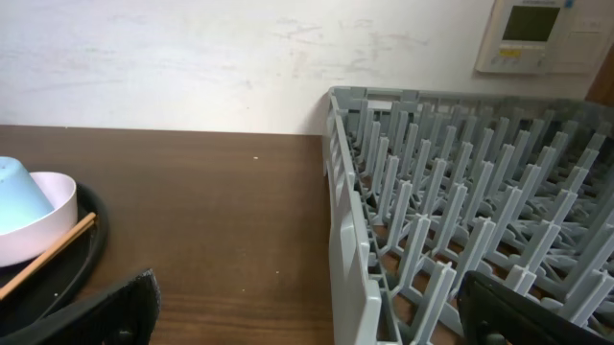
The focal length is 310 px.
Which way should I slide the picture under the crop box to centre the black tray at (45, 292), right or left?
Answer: Right.
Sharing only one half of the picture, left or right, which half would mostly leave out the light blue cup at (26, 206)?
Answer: Right.
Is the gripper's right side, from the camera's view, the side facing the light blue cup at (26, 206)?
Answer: No.
